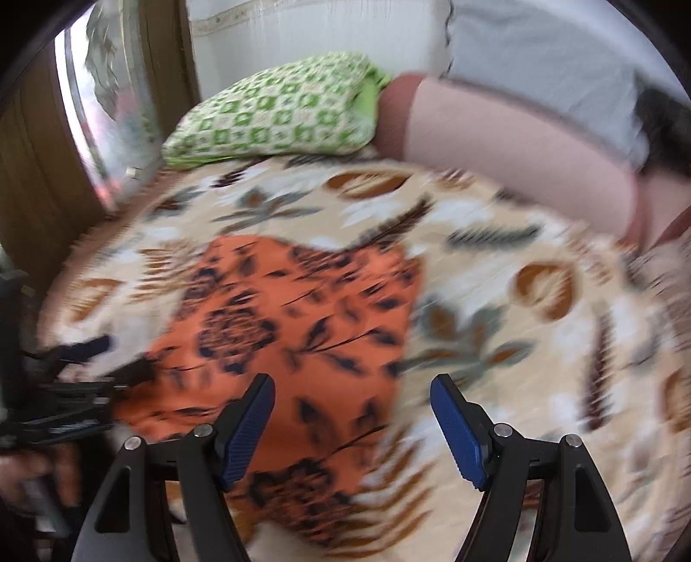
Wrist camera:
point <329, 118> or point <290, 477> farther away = point <329, 118>
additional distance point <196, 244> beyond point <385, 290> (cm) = 11
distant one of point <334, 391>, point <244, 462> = point <334, 391>
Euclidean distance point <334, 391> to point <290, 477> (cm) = 8
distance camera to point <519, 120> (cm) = 41
